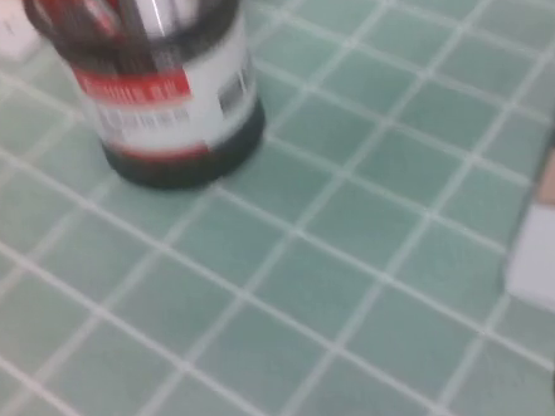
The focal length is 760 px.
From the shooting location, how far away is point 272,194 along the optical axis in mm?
363

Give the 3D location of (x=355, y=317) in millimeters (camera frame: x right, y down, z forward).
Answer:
(33, 46, 319)

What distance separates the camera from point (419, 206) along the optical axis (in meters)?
0.348

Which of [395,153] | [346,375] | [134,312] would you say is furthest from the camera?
[395,153]

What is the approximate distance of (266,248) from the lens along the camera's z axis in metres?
0.345

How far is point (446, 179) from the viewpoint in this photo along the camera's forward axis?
0.356 meters

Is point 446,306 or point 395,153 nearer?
point 446,306

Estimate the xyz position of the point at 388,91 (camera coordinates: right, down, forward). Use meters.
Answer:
(0.058, -0.061, 0.394)

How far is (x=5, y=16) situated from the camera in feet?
1.516

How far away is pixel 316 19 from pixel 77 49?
0.564 feet

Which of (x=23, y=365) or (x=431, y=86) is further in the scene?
(x=431, y=86)

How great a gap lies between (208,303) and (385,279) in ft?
0.254

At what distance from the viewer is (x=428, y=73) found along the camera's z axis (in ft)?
1.306

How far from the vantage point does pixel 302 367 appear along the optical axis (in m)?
0.309

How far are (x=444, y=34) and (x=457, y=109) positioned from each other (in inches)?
2.25

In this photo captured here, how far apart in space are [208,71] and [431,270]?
0.128 metres

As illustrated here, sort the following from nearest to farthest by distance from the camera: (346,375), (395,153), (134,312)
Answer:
(346,375) < (134,312) < (395,153)

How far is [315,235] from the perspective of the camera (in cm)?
34.6

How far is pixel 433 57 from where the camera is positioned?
40.5 cm

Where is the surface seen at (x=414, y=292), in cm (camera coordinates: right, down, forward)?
(5.8, 3.6, 32.2)

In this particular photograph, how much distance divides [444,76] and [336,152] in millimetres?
76

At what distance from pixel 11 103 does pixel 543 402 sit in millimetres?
308

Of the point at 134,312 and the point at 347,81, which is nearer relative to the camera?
the point at 134,312
